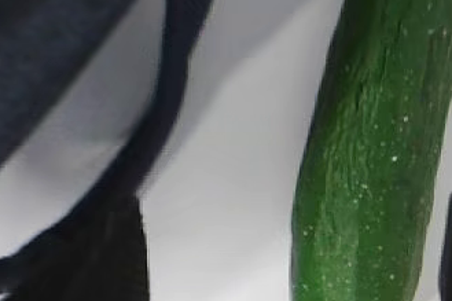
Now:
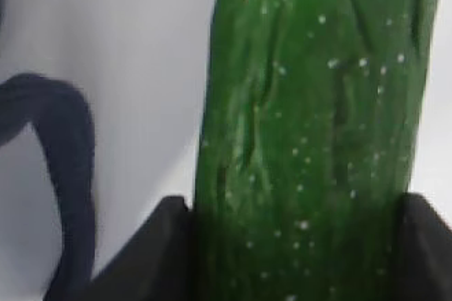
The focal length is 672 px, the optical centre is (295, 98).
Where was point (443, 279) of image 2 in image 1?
on the gripper
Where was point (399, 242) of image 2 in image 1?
on the gripper
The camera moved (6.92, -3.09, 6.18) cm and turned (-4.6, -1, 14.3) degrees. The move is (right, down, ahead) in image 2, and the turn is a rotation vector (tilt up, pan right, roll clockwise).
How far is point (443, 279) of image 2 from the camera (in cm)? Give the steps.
Match in image 1: it moves with the camera, so can't triangulate
Depth by eye ≈ 8.8 cm
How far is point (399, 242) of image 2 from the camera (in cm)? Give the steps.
Match in image 1: it moves with the camera, so can't triangulate
Depth by eye ≈ 10.4 cm
